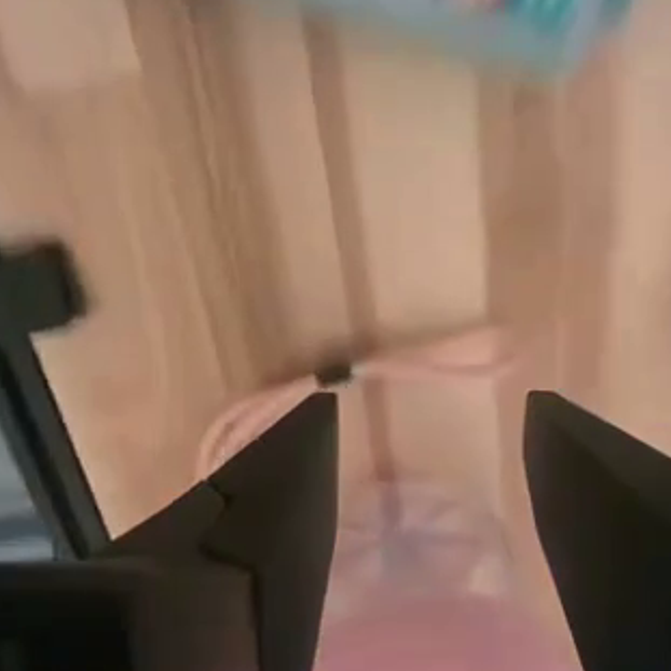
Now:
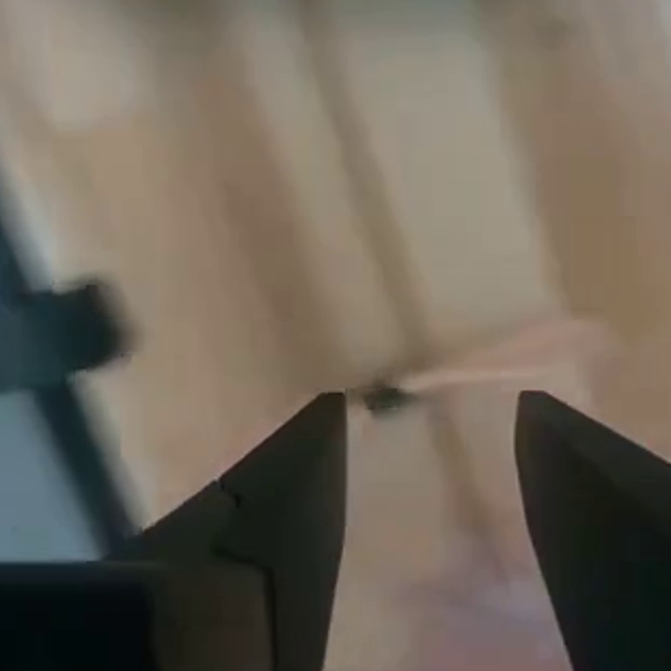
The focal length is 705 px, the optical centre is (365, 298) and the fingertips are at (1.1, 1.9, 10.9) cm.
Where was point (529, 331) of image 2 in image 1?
[460, 336]
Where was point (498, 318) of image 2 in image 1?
[436, 323]
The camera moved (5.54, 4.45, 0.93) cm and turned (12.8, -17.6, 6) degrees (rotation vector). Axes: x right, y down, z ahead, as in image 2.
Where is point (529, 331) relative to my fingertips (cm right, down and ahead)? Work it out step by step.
Match in image 1: (460, 336)
Lens distortion: small
Without the rotation = (460, 336) rotated by (-12.8, 17.6, -6) degrees = (720, 487)
Disparity in x = 720 - 529 = 191 px
Pixels from centre = 720 - 365 = 355 px
Depth = (focal length * move right - pixels from centre * move ahead) / disparity = (705 * 5.54 - 355 * 0.93) / 191 = (3905.7 - 330.15) / 191 = 3575.55 / 191 = 18.7 cm
Right of the camera = (x - centre x) * depth / focal length = (529 - 365) * 18.7 / 705 = 4.4 cm
Down from the camera = (y - centre y) * depth / focal length = (331 - 298) * 18.7 / 705 = 0.9 cm
From the fingertips = (right, down, depth) - fingertips = (4.4, 0.9, 18.7) - (1.1, 1.9, 10.9) = (3.3, -1.0, 7.8) cm
If I closed now, would that point be between the fingertips? no
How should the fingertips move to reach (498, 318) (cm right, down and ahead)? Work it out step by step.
Match in image 1: (436, 323)
Lens distortion: small
Without the rotation = (436, 323) rotated by (-12.8, 17.6, -6) degrees = (688, 474)
Disparity in x = 688 - 498 = 190 px
Pixels from centre = 688 - 365 = 323 px
Depth = (focal length * move right - pixels from centre * move ahead) / disparity = (705 * 5.54 - 323 * 0.93) / 190 = (3905.7 - 300.39) / 190 = 3605.31 / 190 = 19.0 cm
Right of the camera = (x - centre x) * depth / focal length = (498 - 365) * 19.0 / 705 = 3.6 cm
Down from the camera = (y - centre y) * depth / focal length = (318 - 298) * 19.0 / 705 = 0.5 cm
From the fingertips = (right, down, depth) - fingertips = (3.6, 0.5, 19.0) - (1.1, 1.9, 10.9) = (2.5, -1.4, 8.1) cm
If I closed now, would that point be between the fingertips? no
